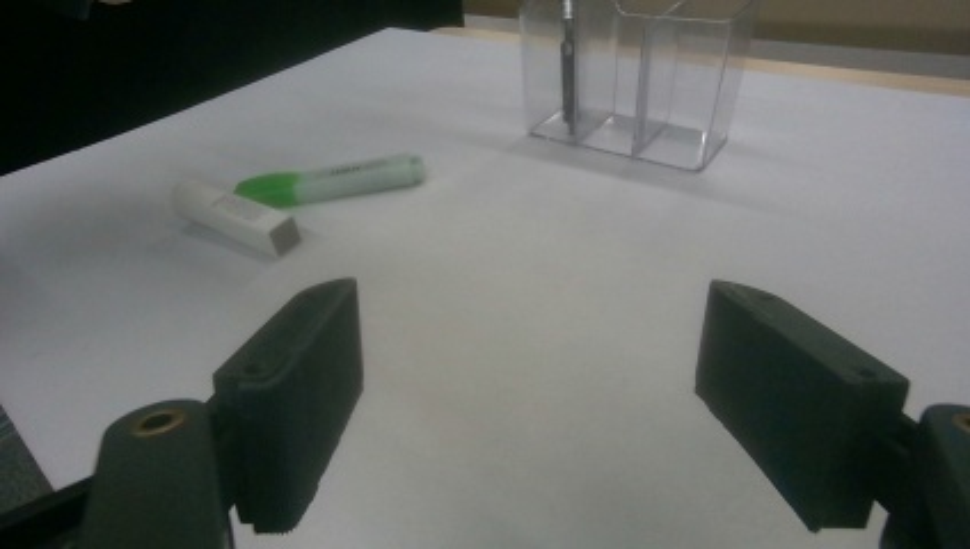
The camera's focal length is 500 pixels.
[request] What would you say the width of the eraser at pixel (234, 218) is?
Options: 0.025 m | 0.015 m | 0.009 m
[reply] 0.025 m
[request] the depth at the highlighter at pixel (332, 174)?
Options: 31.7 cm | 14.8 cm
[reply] 31.7 cm
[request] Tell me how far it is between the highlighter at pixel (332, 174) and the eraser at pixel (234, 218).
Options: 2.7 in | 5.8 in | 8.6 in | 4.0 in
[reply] 2.7 in
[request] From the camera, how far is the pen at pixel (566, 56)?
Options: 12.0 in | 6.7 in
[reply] 12.0 in
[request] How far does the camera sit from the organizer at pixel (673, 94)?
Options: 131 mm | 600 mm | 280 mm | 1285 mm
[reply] 280 mm
